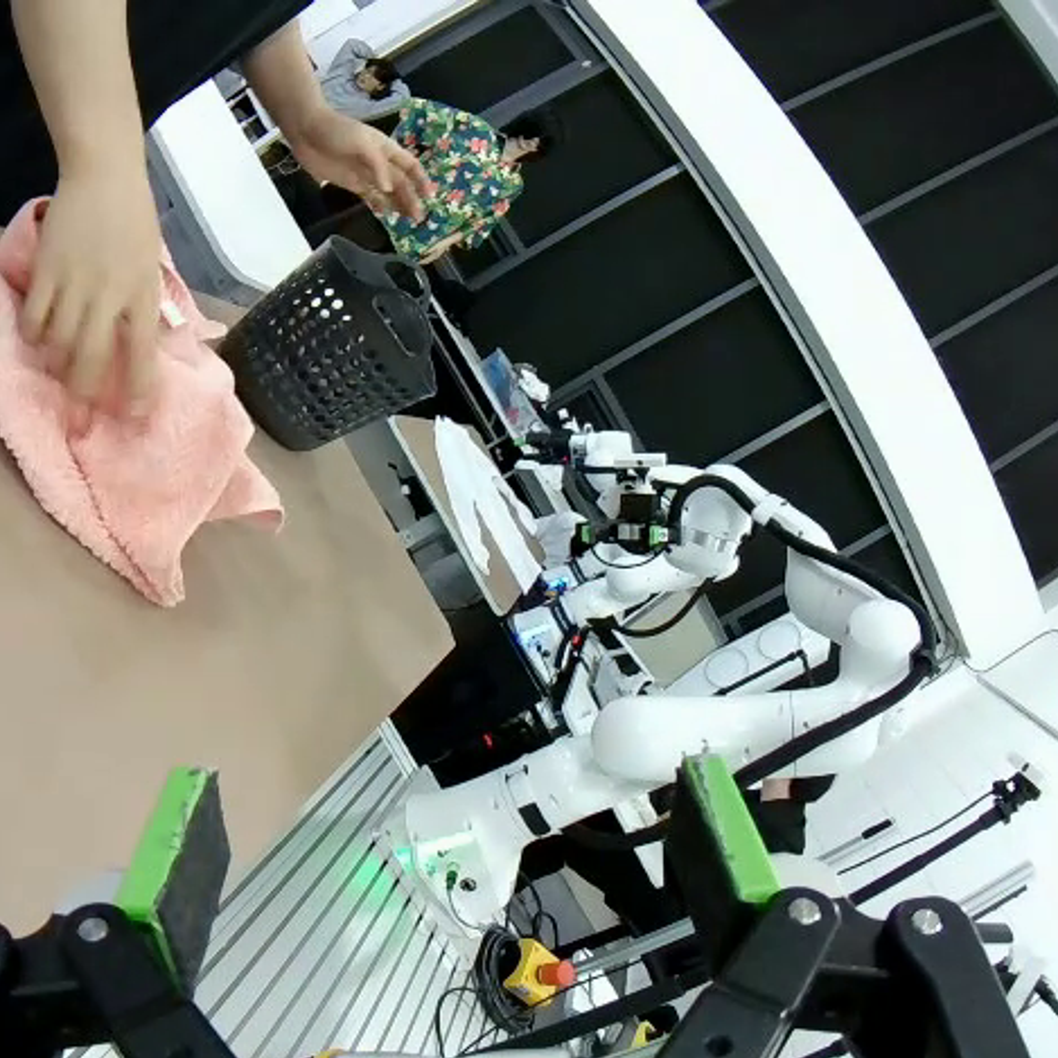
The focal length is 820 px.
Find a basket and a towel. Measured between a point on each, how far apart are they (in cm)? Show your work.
Basket: at (328, 355), depth ~ 93.0 cm
Towel: at (131, 483), depth ~ 60.5 cm
Difference across the image ~ 20.6 cm
Depth difference = 93.0 - 60.5 = 32.5 cm
Straight-line distance = sqrt(difference across the image**2 + depth difference**2) = sqrt(20.6**2 + 32.5**2) = 38.5 cm
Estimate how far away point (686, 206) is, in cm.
450.2
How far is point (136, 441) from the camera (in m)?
0.602
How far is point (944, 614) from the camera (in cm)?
438.9
